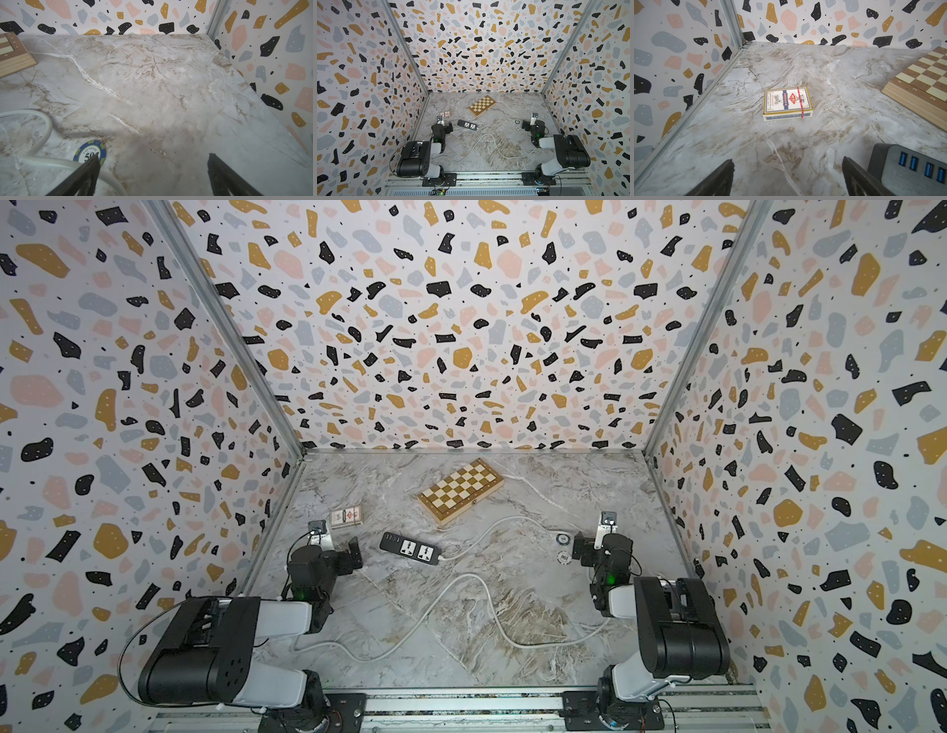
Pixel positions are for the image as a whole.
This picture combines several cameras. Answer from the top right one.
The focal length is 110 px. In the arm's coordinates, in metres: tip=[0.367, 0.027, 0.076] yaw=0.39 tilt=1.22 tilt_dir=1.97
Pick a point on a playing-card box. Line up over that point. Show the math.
Playing-card box: pixel (786, 103)
Spot straight below the gripper: (789, 180)
Offset right in the picture: about -0.005 m
Offset up in the picture: about 0.110 m
Picture right, in the arm's axes = (cos(yaw), sin(yaw)) = (cos(0.39), sin(0.39)) = (0.925, 0.380)
Picture up, in the arm's axes = (-sin(yaw), cos(yaw)) = (-0.380, 0.925)
Move = offset right * picture right + offset up * picture up = -0.005 * (0.925, 0.380) + 0.110 * (-0.380, 0.925) = (-0.046, 0.100) m
Goal = tip + move = (0.367, 0.027) + (-0.046, 0.100) = (0.321, 0.127) m
Distance to move = sqrt((-0.046)^2 + 0.100^2) = 0.110 m
Lined up already (within 0.02 m)? 0.110 >= 0.02, so no
